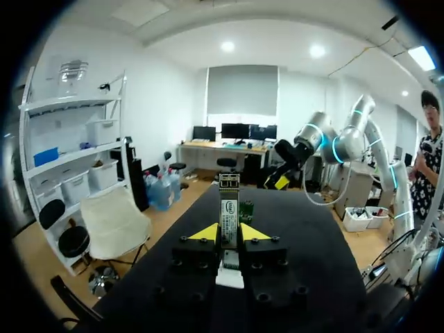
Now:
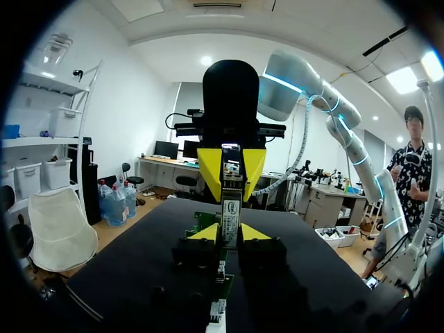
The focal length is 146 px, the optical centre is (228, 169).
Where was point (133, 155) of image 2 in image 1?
[173, 142]
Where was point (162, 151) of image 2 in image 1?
[201, 135]
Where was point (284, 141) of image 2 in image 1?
hidden
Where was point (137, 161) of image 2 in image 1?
[178, 147]
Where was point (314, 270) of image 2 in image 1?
[319, 246]
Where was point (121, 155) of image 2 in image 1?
[161, 145]
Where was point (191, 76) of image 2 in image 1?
[218, 61]
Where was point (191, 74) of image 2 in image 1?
[217, 59]
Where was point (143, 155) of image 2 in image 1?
[182, 141]
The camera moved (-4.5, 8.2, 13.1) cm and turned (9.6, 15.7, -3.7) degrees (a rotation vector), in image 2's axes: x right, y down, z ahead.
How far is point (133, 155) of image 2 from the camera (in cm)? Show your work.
Match in image 1: (173, 142)
Lens distortion: too large to triangulate
Estimated depth ≈ 233.7 cm
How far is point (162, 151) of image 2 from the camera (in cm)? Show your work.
Match in image 1: (201, 135)
Lens distortion: too large to triangulate
Estimated depth ≈ 306.8 cm
